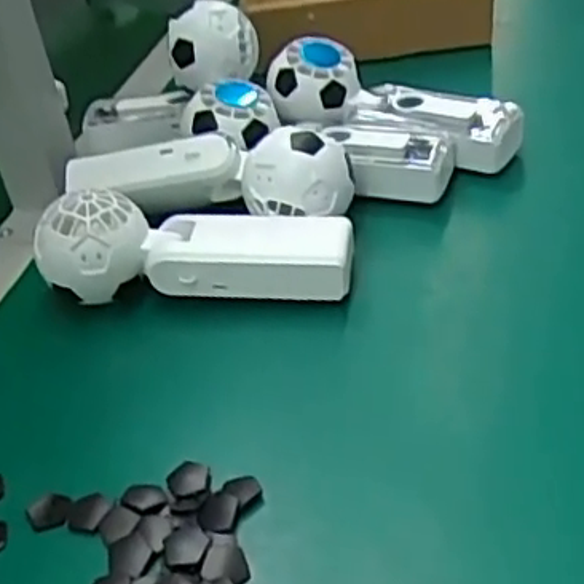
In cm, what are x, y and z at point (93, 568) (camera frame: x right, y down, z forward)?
(-8.0, 11.1, 36.0)

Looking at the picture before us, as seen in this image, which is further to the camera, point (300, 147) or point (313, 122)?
point (313, 122)

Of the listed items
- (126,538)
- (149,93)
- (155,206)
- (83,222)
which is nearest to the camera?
(126,538)

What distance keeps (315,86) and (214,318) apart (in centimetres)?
19.4

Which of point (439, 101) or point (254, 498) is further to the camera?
point (439, 101)

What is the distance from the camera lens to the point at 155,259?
476mm

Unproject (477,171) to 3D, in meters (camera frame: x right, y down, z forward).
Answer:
(0.114, -0.074, 0.557)

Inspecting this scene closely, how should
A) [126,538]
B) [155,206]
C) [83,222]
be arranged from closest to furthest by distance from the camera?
[126,538] → [83,222] → [155,206]

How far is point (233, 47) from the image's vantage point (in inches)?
22.81

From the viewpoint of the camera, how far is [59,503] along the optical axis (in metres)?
0.390

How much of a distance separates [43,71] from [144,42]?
54.3cm

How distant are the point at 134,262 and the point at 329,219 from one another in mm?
107

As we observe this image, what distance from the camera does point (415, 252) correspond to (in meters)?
0.510

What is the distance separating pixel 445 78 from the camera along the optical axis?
0.727 m

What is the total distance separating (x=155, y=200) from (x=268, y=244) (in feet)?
0.341

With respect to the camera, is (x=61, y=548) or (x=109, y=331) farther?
(x=109, y=331)

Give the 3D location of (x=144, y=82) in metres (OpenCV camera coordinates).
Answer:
(-0.105, -0.149, 0.631)

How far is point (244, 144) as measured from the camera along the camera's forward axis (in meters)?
0.549

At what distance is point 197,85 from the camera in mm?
593

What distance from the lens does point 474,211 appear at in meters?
0.537

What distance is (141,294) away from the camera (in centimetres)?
48.9

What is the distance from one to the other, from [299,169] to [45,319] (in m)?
0.160

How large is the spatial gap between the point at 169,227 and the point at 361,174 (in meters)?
0.120
